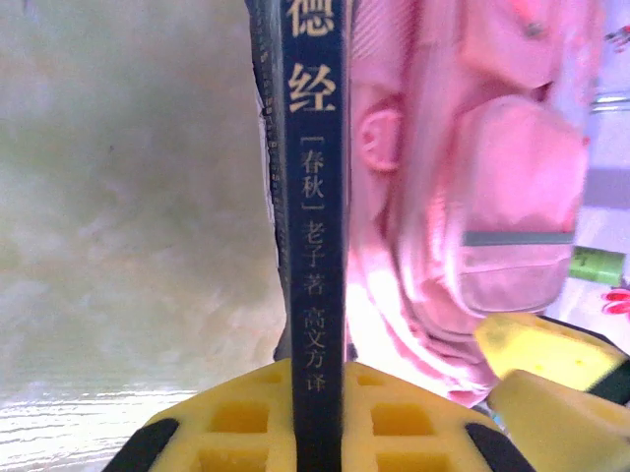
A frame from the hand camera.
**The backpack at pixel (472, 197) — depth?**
236 mm

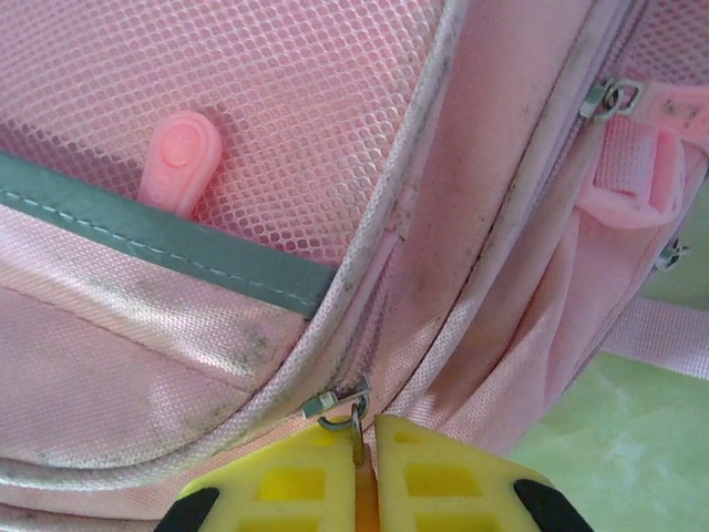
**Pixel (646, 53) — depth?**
109 mm

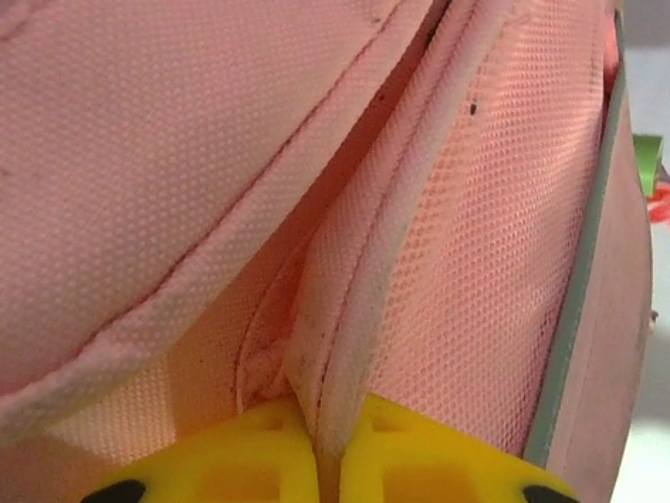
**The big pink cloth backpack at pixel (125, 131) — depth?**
61 mm

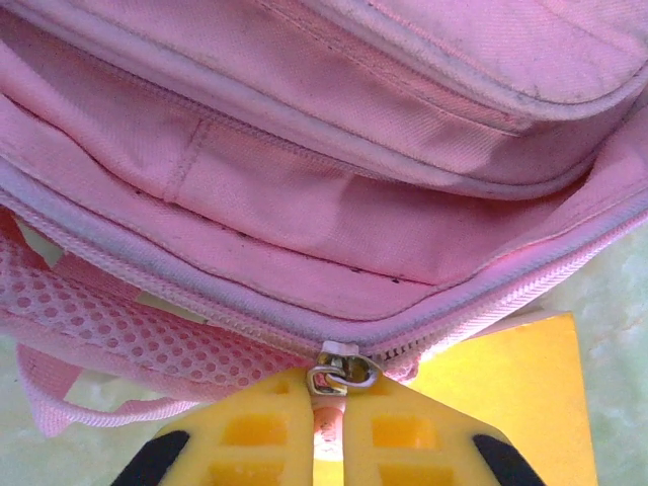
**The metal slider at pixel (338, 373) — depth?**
84 mm

